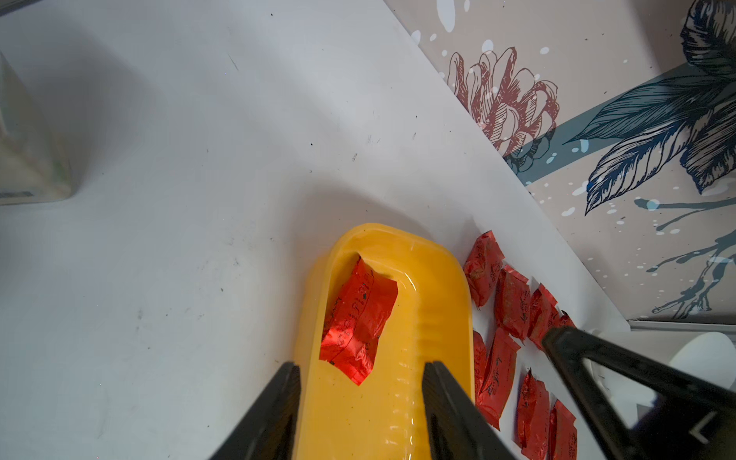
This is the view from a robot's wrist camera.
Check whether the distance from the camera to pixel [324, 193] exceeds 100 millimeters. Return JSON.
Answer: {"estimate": true}
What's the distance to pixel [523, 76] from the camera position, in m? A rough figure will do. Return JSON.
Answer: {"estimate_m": 0.44}
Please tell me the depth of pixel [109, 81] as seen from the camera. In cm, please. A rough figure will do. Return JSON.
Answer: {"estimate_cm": 19}
